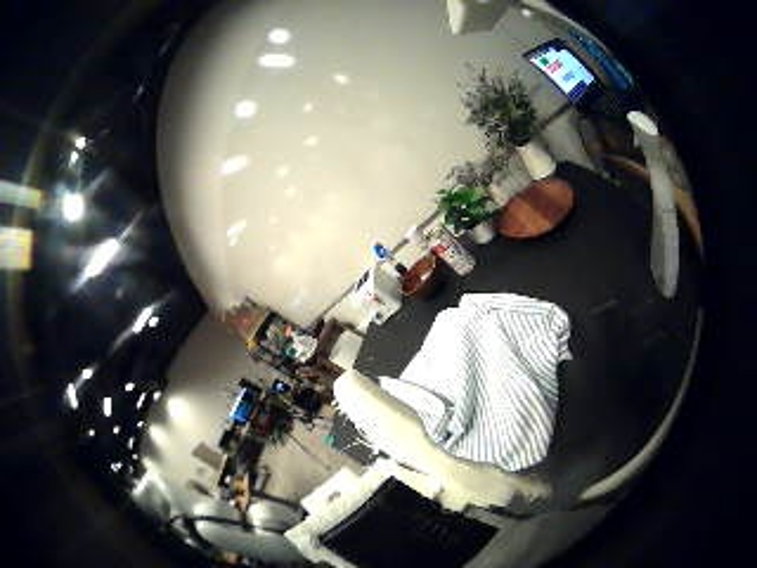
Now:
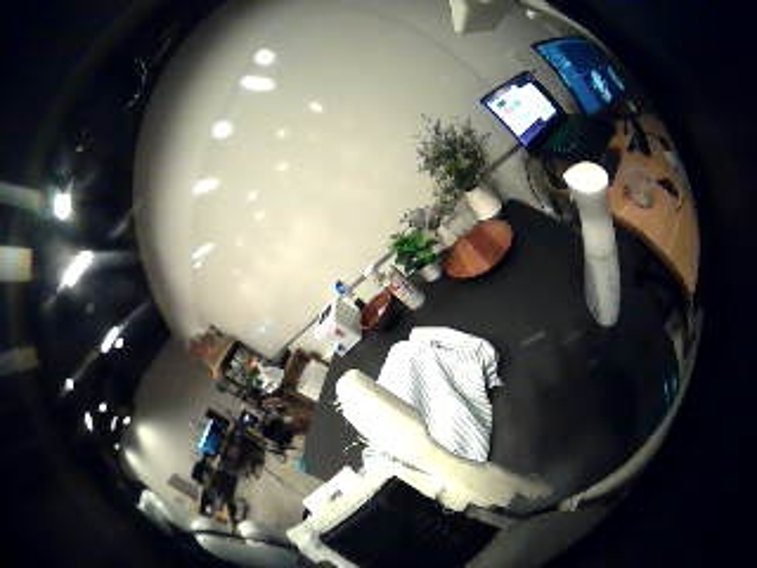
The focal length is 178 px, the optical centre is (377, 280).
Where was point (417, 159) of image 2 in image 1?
[462, 111]
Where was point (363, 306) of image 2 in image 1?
[404, 271]
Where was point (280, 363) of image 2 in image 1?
[314, 332]
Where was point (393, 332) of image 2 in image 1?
[440, 298]
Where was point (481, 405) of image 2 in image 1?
[548, 382]
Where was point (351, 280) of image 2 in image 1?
[392, 243]
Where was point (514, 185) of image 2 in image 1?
[566, 147]
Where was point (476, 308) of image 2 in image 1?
[538, 272]
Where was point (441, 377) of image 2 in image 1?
[500, 348]
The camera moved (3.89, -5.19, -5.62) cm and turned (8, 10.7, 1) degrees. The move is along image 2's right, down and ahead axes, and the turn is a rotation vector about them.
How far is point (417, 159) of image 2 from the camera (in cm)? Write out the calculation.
In image 1: (462, 111)
Lens distortion: too large to triangulate
Depth ~ 62.5 cm
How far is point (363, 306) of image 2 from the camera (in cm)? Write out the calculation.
In image 1: (404, 271)
Lens distortion: small
Without the rotation = (404, 271) rotated by (-8, -10.7, -1) degrees = (371, 296)
Parallax in y = 296 - 306 = -10 px
Pixels from centre = 296 - 280 = 16 px
Depth = (focal length * move down - pixels from centre * move ahead) / parallax = (178 * (-5.19) - 16 * (-5.62)) / (-10) = (-923.82 - (-89.92)) / (-10) = -833.9 / (-10) = 83.4 cm
